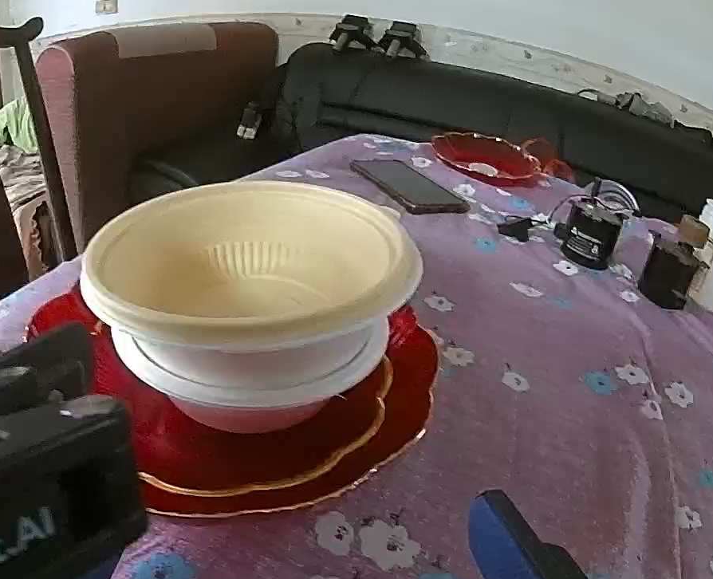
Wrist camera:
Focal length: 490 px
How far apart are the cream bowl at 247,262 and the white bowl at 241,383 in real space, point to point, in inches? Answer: 4.3 inches.
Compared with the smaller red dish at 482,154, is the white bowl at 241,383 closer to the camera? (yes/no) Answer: Yes.
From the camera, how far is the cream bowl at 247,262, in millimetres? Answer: 272 millimetres.
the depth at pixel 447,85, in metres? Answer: 1.514 metres.
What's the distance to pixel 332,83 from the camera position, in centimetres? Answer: 159.3 centimetres.
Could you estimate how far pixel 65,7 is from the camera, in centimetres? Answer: 208.4 centimetres.
